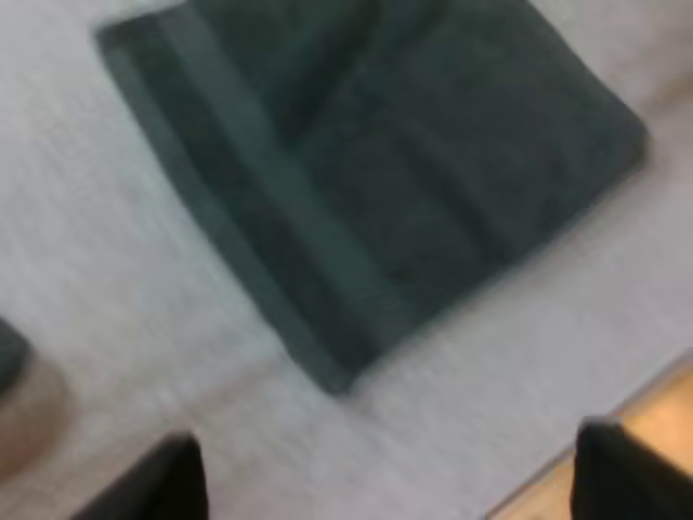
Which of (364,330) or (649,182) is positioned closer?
(364,330)

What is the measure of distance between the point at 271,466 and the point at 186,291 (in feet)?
0.366

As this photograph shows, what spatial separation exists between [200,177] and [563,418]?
0.270 metres

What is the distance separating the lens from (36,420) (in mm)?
359

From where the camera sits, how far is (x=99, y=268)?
0.380m

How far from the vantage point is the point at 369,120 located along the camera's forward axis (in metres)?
0.422

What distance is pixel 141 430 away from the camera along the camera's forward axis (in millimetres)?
368

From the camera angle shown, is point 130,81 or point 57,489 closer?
point 57,489

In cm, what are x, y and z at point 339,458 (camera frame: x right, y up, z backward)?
(-1.2, -10.9, -38.5)

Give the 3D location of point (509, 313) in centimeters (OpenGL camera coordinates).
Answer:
(9.5, -2.7, -42.1)

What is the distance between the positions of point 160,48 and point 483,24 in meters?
0.212

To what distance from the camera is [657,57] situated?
472mm

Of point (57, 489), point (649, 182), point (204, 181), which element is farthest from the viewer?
point (649, 182)

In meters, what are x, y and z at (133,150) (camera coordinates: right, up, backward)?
(-0.135, 0.073, -0.396)

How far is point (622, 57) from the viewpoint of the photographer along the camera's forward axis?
1.530 ft

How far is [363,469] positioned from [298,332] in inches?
3.50

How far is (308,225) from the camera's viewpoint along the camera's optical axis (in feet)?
1.334

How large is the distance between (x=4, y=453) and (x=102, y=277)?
0.105 m

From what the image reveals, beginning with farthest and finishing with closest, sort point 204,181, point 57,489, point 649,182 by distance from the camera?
point 649,182 → point 204,181 → point 57,489

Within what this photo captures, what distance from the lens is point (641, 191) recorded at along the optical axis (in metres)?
0.453

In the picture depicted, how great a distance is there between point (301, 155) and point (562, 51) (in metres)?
0.199

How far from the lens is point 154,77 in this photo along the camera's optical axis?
16.00 inches
